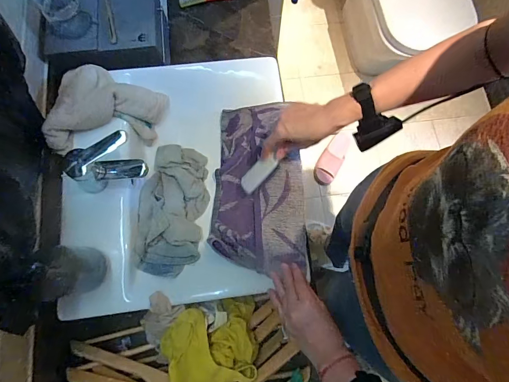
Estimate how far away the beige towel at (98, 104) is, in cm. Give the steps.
Opposite edges: (49, 111), (167, 111)
Real span: about 23.0 cm
Apparent span = 167 - 49 = 118 px
Focal length: about 320 px
Depth = focal length * real span / apparent span = 320 * 23.0 / 118 = 62.4 cm
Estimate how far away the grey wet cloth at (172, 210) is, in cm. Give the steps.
Opposite edges: (183, 147), (160, 277)
Real span: about 25.9 cm
Apparent span = sqrt((183 - 160)^2 + (277 - 147)^2) = 132 px
Depth = focal length * real span / apparent span = 320 * 25.9 / 132 = 62.8 cm
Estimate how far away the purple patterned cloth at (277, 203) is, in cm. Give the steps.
Opposite edges: (248, 106), (259, 273)
Real span: about 31.5 cm
Apparent span = sqrt((259 - 248)^2 + (273 - 106)^2) = 167 px
Depth = focal length * real span / apparent span = 320 * 31.5 / 167 = 60.4 cm
